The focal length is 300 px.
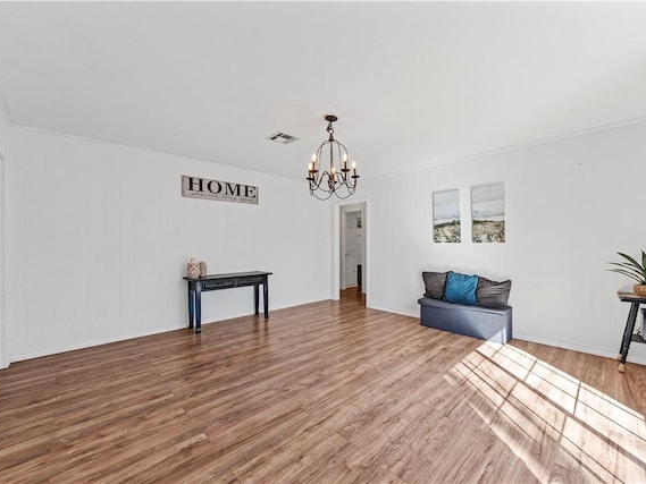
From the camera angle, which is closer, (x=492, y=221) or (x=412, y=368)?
(x=412, y=368)

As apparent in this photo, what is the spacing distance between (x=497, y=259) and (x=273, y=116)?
3.53 meters

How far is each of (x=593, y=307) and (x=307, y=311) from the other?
4084 millimetres

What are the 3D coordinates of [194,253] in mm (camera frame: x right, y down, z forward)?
(-1991, 177, 4758)

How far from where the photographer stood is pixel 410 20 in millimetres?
1763

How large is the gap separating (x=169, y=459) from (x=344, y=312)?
13.0 ft

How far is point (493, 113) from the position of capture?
304 centimetres

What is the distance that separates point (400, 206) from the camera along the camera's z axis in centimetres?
541

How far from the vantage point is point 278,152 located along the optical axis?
4.34m

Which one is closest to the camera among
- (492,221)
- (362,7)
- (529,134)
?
(362,7)

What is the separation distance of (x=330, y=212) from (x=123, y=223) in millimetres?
3943

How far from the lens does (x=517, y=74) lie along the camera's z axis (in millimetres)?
2308

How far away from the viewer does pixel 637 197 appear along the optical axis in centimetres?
317

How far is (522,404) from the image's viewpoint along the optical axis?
240 centimetres

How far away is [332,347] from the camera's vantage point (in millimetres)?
3711

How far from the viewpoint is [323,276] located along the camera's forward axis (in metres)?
6.68

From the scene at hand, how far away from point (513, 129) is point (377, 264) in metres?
3.14

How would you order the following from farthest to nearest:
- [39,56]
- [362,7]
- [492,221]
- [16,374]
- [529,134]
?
[492,221]
[529,134]
[16,374]
[39,56]
[362,7]

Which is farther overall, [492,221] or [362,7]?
[492,221]

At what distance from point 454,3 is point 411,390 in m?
2.77

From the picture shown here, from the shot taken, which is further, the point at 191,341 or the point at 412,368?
the point at 191,341

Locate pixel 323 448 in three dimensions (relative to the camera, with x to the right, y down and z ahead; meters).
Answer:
(0.00, 1.30, 1.91)

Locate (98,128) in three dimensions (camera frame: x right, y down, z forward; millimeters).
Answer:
(-2525, -1276, 3461)
